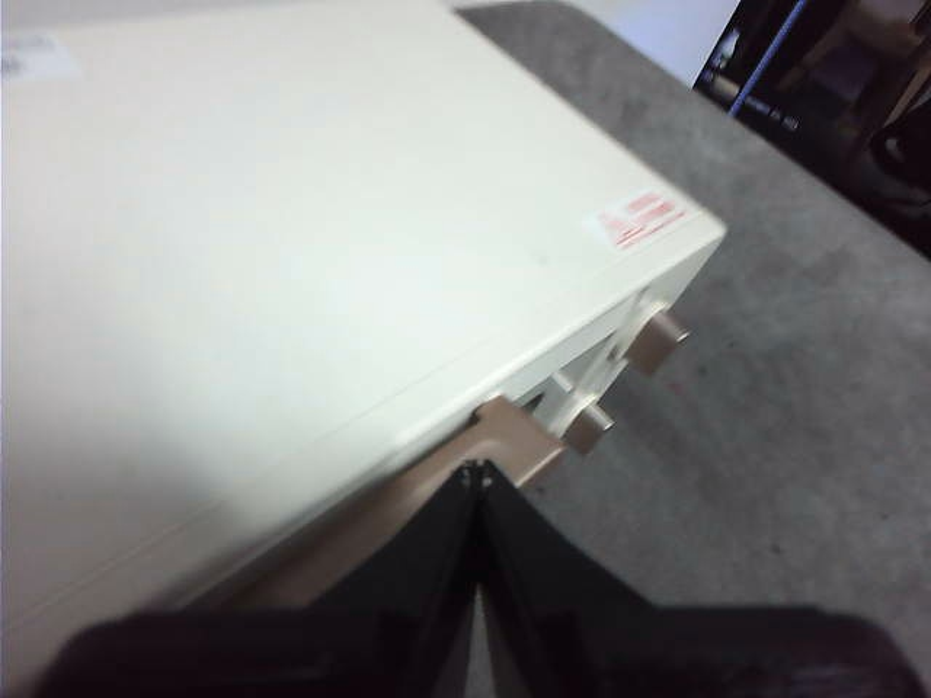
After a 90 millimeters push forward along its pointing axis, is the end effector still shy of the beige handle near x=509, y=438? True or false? false
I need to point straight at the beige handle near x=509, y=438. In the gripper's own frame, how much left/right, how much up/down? right: 9 millimeters and down: 23 millimeters
